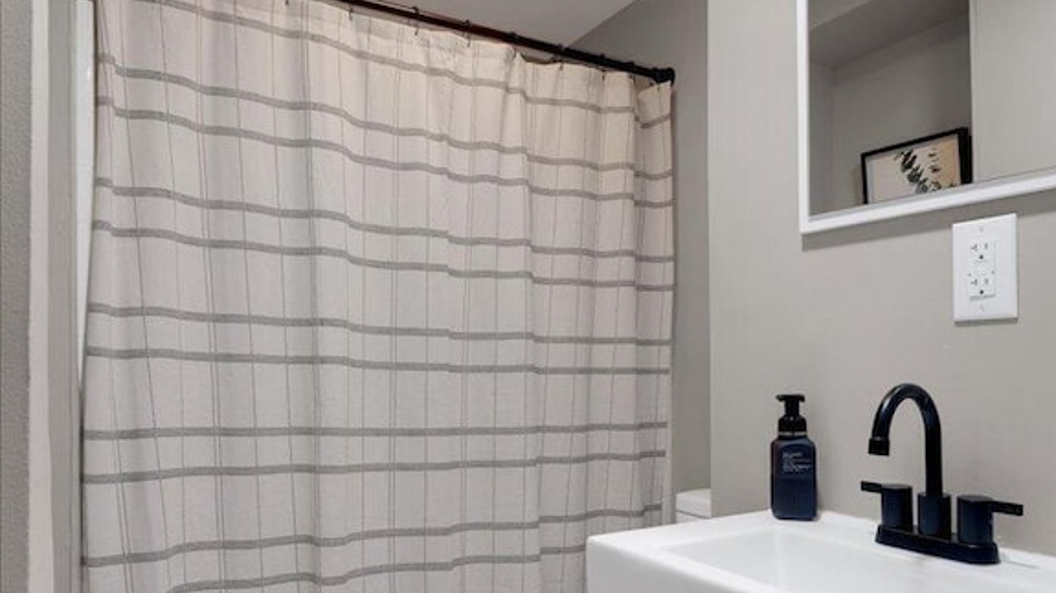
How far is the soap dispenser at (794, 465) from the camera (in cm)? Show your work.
Edge pixels: (794, 393), (794, 521)
True span: about 21.4 cm
Span in the image = 521 - 393 = 128 px
Focal length: about 790 px
Depth = focal length * true span / span in the image = 790 * 21.4 / 128 = 132.1 cm
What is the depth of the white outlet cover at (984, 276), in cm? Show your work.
Edge pixels: (984, 217), (986, 323)
True span: about 14.5 cm
Span in the image = sqrt((986 - 984)^2 + (323 - 217)^2) = 106 px
Depth = focal length * true span / span in the image = 790 * 14.5 / 106 = 108.1 cm
